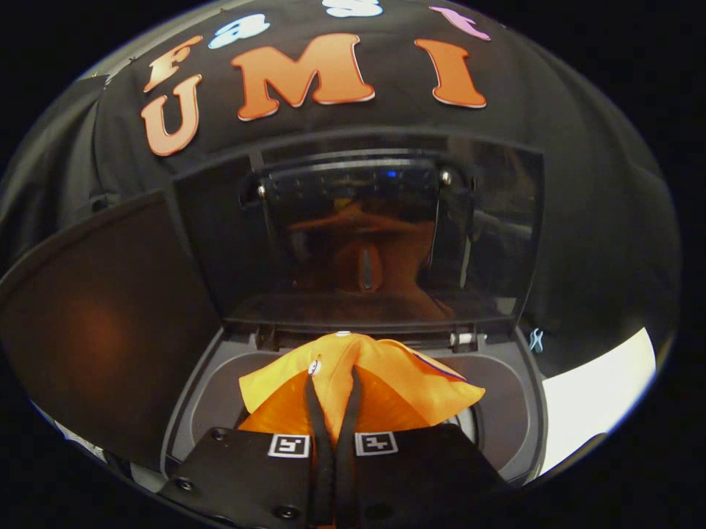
How far back from the lens is the orange garment seen at x=371, y=382, in mm? -> I'd say 113 mm.
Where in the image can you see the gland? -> The camera can't see the gland from here.
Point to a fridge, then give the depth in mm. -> This image doesn't seem to have a fridge in it.
